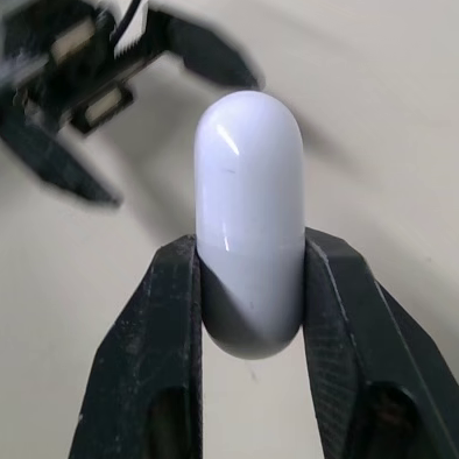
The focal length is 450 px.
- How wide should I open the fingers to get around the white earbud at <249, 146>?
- 0.8 inches
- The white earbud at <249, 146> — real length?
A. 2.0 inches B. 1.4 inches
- A. 2.0 inches
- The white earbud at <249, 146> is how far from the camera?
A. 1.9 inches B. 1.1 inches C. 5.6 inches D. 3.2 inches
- D. 3.2 inches
